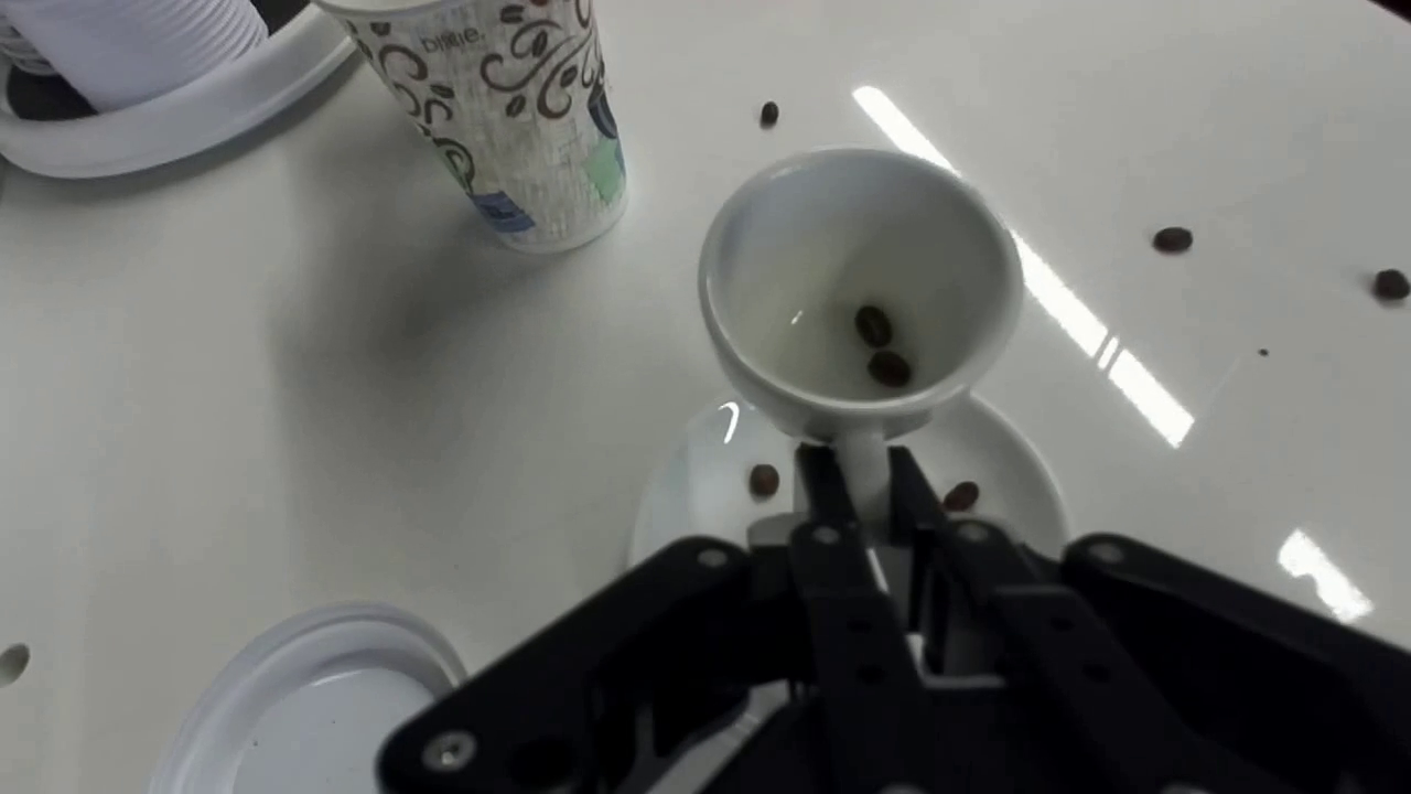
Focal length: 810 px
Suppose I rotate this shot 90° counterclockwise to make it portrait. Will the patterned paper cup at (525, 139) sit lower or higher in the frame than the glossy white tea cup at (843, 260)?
lower
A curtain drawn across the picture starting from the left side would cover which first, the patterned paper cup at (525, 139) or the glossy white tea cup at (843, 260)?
the patterned paper cup
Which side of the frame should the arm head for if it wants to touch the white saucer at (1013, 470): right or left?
right
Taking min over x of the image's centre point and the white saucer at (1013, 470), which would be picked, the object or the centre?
the centre
